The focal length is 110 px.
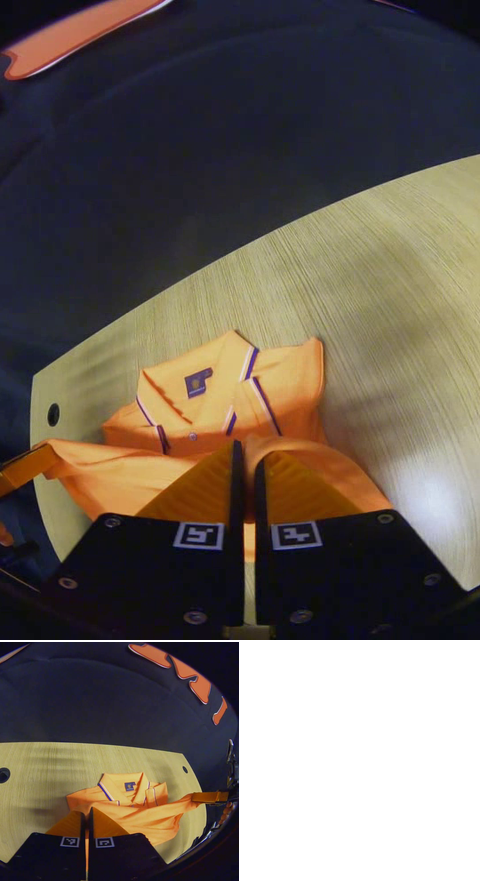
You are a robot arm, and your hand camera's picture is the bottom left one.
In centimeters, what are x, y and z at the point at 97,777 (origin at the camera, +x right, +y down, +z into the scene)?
(-6.3, 5.4, 30.2)

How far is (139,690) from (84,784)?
32.5 cm

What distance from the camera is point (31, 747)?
260 millimetres

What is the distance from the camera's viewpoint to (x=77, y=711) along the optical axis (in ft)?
0.773

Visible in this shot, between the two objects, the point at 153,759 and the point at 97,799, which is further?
the point at 153,759

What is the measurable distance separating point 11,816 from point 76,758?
275 millimetres

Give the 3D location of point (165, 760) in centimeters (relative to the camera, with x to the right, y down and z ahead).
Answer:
(26.0, -0.8, 55.5)

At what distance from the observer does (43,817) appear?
16.1cm

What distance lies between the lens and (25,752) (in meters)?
0.239

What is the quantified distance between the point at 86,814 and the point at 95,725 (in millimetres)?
280

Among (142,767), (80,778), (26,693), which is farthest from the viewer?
(142,767)

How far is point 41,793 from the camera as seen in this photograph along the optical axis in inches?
7.66

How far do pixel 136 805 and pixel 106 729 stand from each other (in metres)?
0.286

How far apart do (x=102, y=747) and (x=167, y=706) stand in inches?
11.91

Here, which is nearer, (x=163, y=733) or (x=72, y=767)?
(x=72, y=767)

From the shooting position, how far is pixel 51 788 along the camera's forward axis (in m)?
0.216

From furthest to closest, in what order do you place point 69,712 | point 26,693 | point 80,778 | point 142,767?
point 142,767
point 80,778
point 69,712
point 26,693

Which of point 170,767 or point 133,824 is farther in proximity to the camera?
point 170,767

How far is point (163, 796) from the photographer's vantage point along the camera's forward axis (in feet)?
1.174

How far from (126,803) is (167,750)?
19.69 inches

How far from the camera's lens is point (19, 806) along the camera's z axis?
14.0 cm

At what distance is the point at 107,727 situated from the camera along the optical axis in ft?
1.082

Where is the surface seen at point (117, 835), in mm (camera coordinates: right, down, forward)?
(5, 76, 76)
